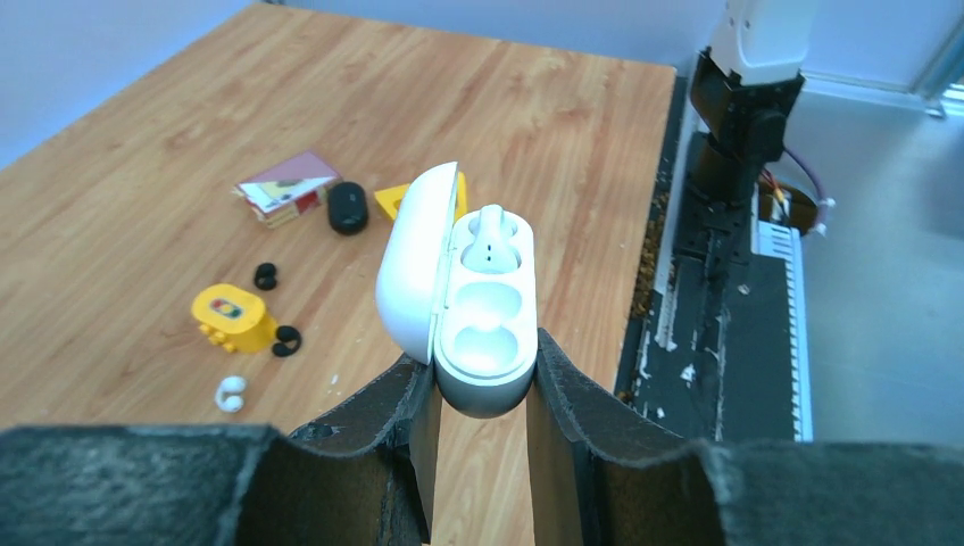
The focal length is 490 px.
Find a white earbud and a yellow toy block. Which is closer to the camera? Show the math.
White earbud: pixel (490, 256), depth ≈ 13.1 cm
Yellow toy block: pixel (239, 324), depth ≈ 38.4 cm
Compare the depths: 13.1 < 38.4
Closer: white earbud
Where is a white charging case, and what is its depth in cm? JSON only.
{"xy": [456, 312], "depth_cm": 11.7}
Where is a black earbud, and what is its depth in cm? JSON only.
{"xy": [289, 336], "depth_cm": 40.4}
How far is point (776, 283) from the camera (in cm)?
44.5
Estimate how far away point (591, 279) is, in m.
0.45
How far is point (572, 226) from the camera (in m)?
0.49
